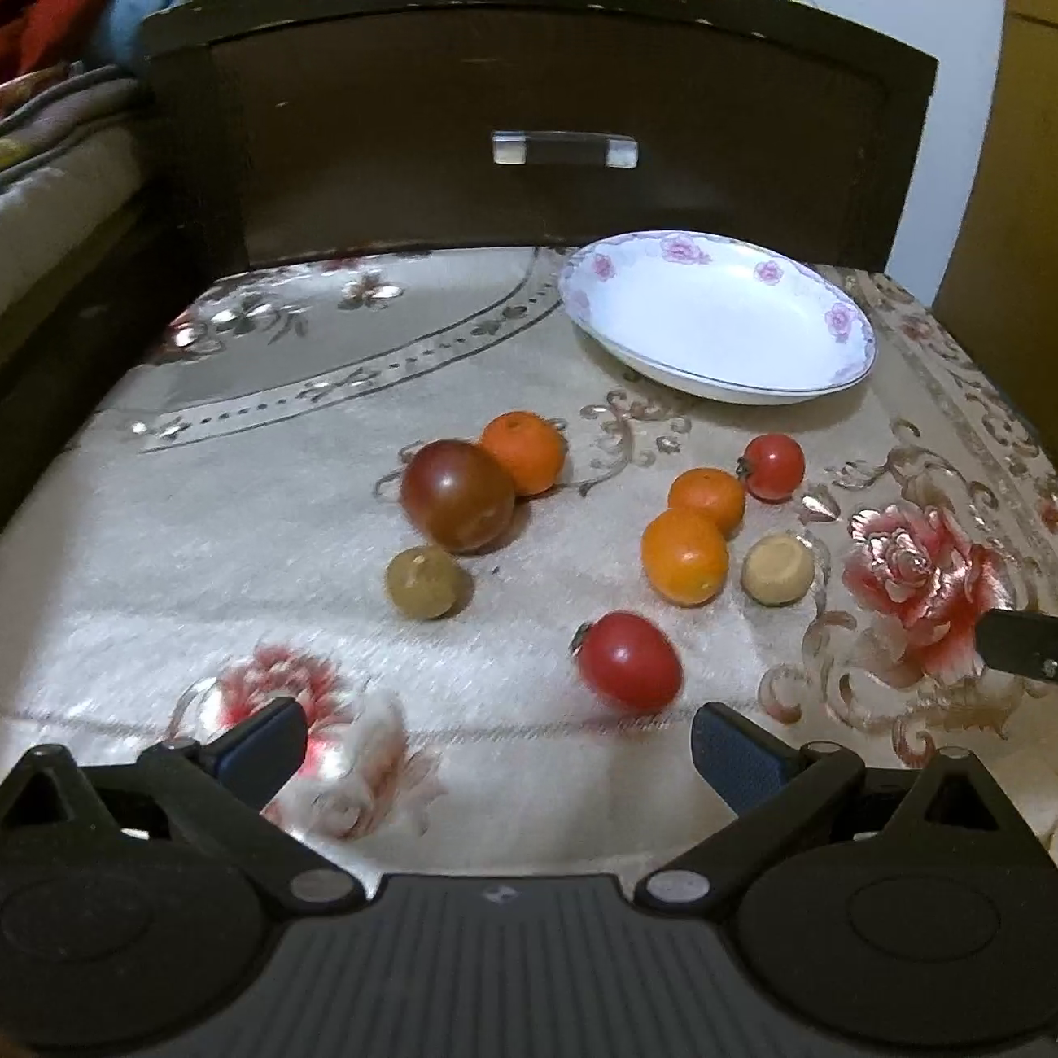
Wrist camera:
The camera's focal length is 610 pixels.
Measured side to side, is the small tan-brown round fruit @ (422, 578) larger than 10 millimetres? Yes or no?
yes

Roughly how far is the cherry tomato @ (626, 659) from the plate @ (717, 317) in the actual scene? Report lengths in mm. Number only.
246

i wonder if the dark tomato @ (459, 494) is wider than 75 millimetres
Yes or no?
no

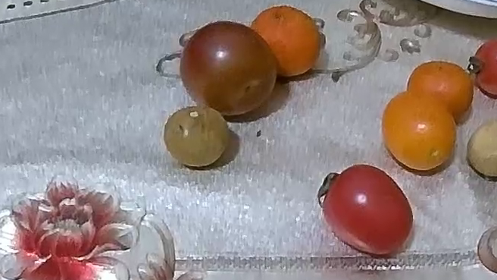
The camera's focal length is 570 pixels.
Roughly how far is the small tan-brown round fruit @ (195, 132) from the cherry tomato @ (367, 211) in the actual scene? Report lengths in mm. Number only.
72

